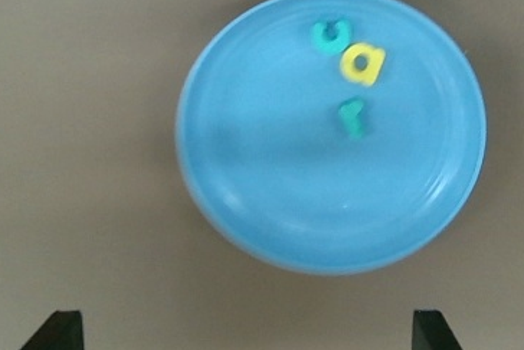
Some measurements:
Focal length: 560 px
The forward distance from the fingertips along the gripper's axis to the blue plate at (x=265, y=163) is 224 millimeters.
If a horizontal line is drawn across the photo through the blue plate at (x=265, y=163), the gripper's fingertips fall below it.
